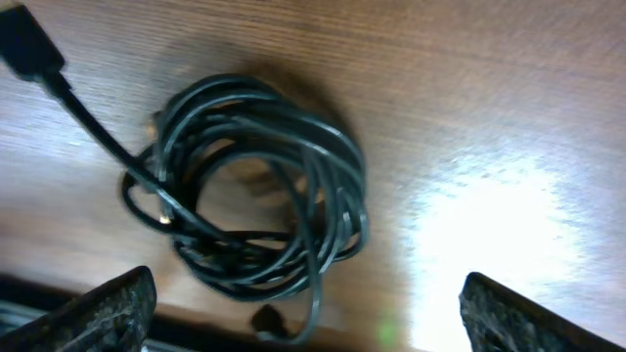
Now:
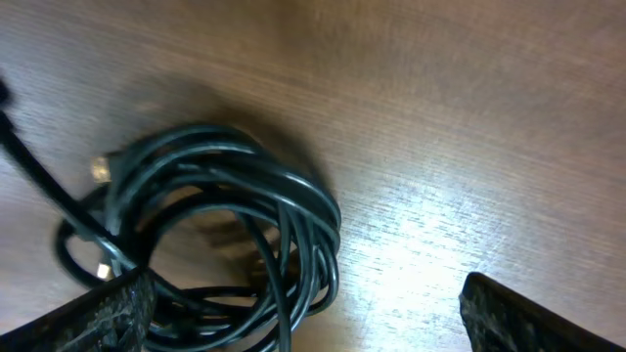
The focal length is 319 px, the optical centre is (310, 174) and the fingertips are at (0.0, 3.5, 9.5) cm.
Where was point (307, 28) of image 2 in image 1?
out of view
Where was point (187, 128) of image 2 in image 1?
[210, 81]
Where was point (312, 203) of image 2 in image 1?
[332, 146]
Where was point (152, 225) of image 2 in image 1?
[195, 175]
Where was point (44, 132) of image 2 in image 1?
[107, 102]
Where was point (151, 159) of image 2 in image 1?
[182, 112]
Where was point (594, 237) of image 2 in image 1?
out of view
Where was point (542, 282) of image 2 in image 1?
[607, 225]
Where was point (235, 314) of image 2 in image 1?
[270, 254]
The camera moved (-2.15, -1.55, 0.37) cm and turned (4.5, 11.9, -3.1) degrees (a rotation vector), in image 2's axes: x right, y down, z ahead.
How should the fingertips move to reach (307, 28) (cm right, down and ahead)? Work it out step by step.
In image 1: out of view, so can't triangulate
Depth by eye ≈ 13.6 cm
Right of the camera = (x - centre x) × depth / focal length = (307 - 310) × 13.6 / 319 = -0.1 cm
Down from the camera = (y - centre y) × depth / focal length = (28 - 174) × 13.6 / 319 = -6.2 cm
Offset = (right, down, depth) - fingertips = (-0.1, -6.2, 13.6) - (0.0, 3.5, 9.5) = (-0.1, -9.7, 4.1) cm
Between the fingers? no
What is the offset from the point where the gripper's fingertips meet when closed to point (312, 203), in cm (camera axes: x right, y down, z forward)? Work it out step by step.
In image 1: (332, 146)
Lens distortion: small
Without the rotation = (332, 146) rotated by (-4.5, -11.9, 3.1) degrees = (266, 171)
Shift in x = 266 - 312 = -46 px
Pixels from centre = 266 - 310 = -44 px
Depth = (focal length × move right - pixels from centre × move ahead) / shift = (319 × (-2.15) - (-44) × 0.37) / (-46) = (-685.85 - (-16.28)) / (-46) = -669.57 / (-46) = 14.6 cm
Right of the camera = (x - centre x) × depth / focal length = (312 - 310) × 14.6 / 319 = 0.1 cm
Down from the camera = (y - centre y) × depth / focal length = (203 - 174) × 14.6 / 319 = 1.3 cm
Offset = (right, down, depth) - fingertips = (0.1, 1.3, 14.6) - (0.0, 3.5, 9.5) = (0.1, -2.2, 5.1) cm
Between the fingers? no
